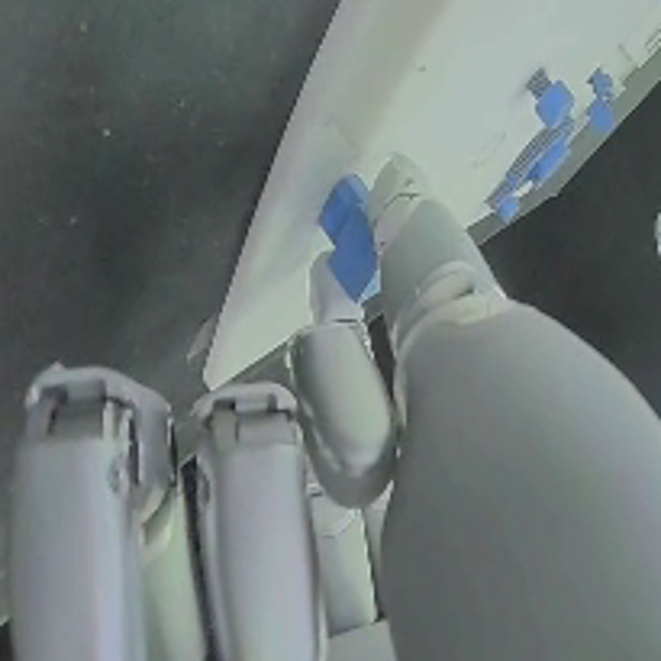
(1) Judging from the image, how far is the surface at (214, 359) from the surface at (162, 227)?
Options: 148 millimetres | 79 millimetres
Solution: 79 millimetres
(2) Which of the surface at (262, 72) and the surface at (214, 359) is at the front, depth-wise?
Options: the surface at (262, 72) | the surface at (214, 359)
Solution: the surface at (262, 72)
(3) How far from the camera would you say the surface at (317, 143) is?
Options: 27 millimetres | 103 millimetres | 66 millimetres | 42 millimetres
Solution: 103 millimetres
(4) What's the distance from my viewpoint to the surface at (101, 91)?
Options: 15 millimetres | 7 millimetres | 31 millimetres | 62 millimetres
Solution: 62 millimetres
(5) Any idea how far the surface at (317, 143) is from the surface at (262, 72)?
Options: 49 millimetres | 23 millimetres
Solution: 23 millimetres
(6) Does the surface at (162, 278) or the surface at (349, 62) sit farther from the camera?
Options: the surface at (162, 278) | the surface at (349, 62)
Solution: the surface at (162, 278)
